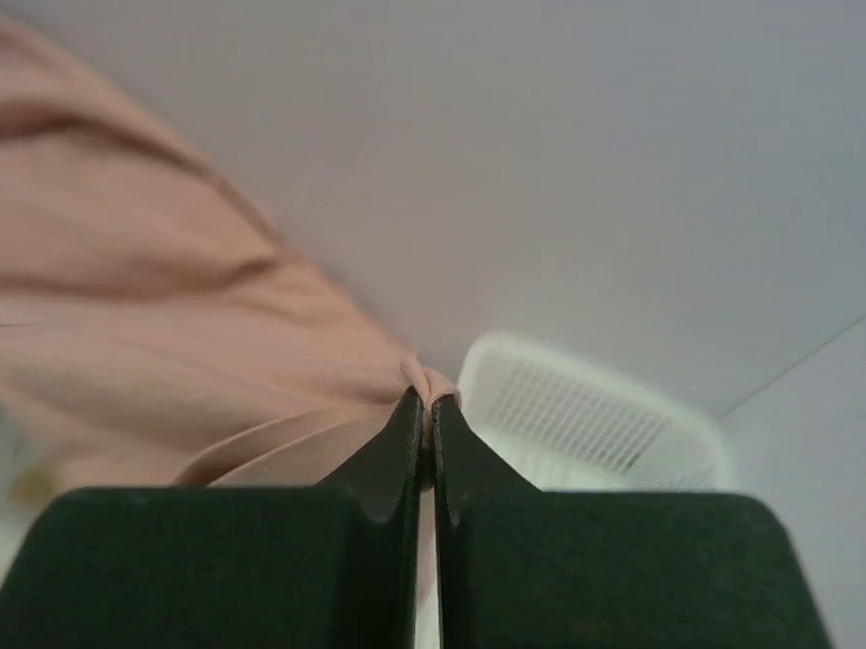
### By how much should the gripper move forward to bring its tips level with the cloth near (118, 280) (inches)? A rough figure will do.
~6 in.

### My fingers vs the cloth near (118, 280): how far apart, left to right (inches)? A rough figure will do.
Left by 7 in.

